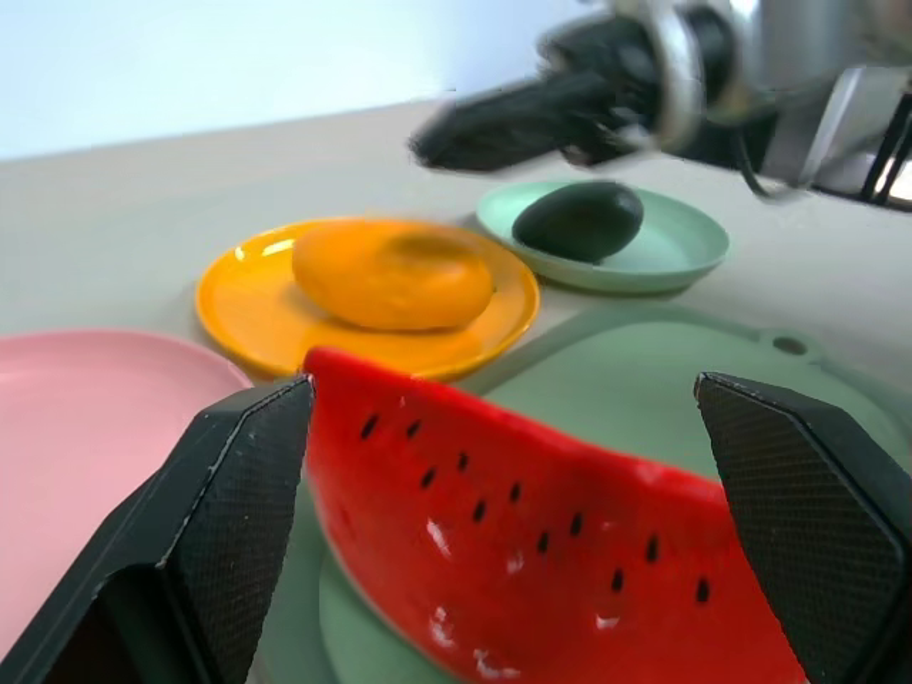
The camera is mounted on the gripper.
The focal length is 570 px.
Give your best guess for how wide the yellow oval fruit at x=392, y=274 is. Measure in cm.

6.3 centimetres

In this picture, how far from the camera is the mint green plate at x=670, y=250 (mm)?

432 millimetres

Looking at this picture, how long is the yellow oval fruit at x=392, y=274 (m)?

0.106 metres

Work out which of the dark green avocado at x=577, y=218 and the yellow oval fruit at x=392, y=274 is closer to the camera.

the yellow oval fruit

